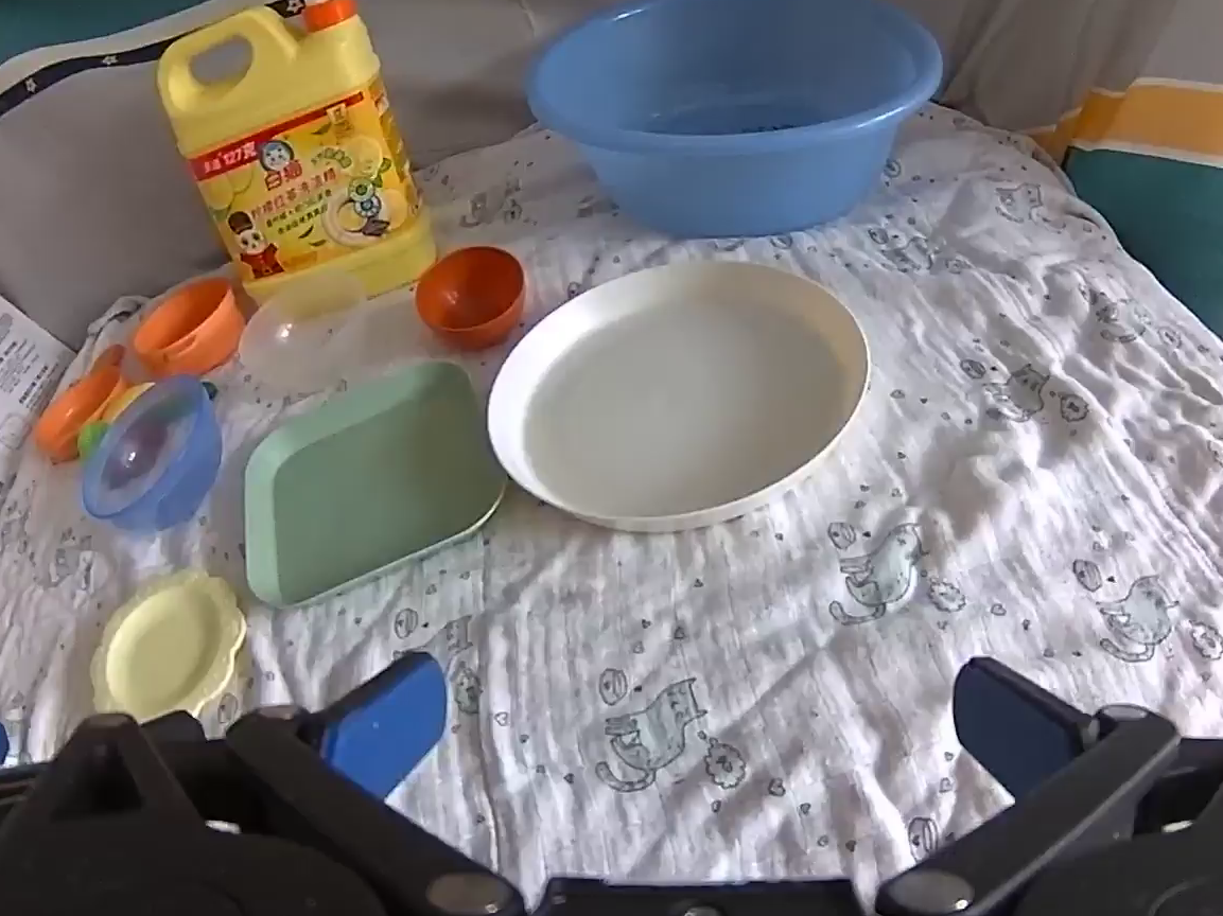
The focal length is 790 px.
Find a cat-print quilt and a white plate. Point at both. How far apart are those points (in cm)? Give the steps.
Cat-print quilt: pixel (1065, 487), depth ≈ 31.7 cm
White plate: pixel (676, 397), depth ≈ 39.7 cm
Offset across the image ≈ 17.6 cm
Depth offset = 39.7 − 31.7 = 8.0 cm
Total distance = √(offset across the image² + depth offset²) = √(17.6² + 8.0²) = 19.3 cm
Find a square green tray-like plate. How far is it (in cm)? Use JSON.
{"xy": [387, 473], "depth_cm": 39.1}
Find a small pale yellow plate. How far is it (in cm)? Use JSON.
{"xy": [169, 645], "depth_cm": 32.5}
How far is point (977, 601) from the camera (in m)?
0.288
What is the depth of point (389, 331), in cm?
47.9
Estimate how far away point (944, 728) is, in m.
0.256
